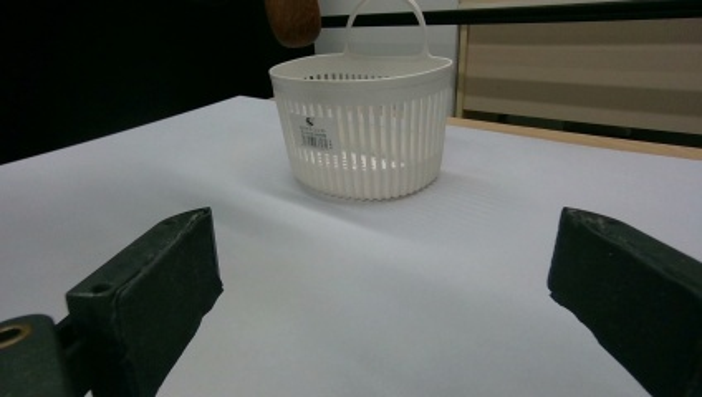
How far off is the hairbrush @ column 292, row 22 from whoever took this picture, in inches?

~7.8 in

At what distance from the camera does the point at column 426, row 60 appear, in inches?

~12.5 in

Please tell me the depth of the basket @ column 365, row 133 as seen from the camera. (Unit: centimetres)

~27.3 cm

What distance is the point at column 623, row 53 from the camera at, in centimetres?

~110.6 cm

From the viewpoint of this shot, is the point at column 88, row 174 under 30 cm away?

No

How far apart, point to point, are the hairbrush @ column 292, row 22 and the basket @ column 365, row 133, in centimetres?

~9.8 cm

